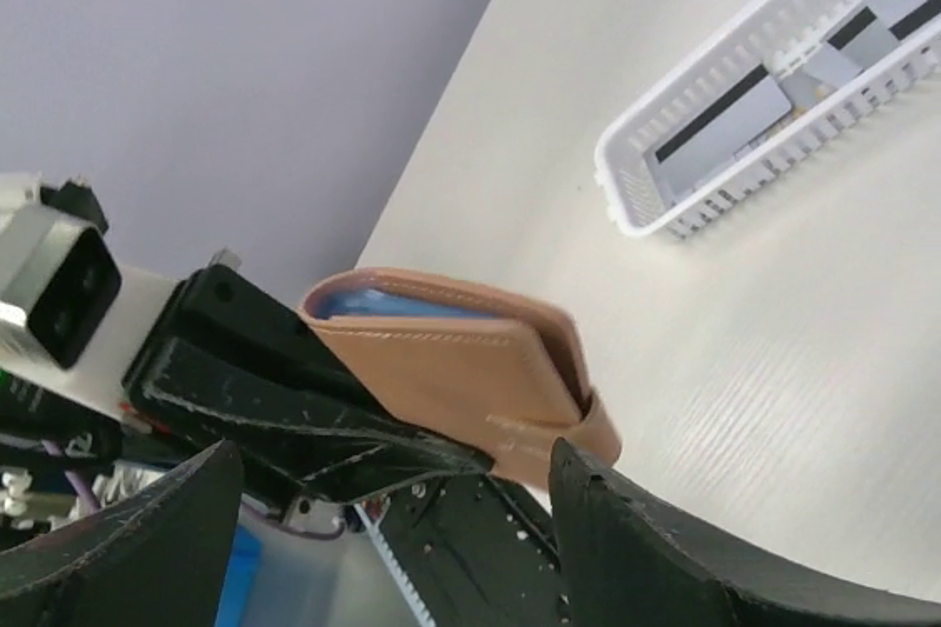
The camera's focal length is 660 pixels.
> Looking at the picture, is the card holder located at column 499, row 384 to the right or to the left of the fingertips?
Right
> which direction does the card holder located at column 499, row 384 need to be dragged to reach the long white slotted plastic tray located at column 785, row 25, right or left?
Right
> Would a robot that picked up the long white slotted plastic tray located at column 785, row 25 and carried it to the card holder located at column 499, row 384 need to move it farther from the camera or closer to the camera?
Closer
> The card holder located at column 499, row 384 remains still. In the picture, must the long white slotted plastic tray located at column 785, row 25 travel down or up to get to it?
Down
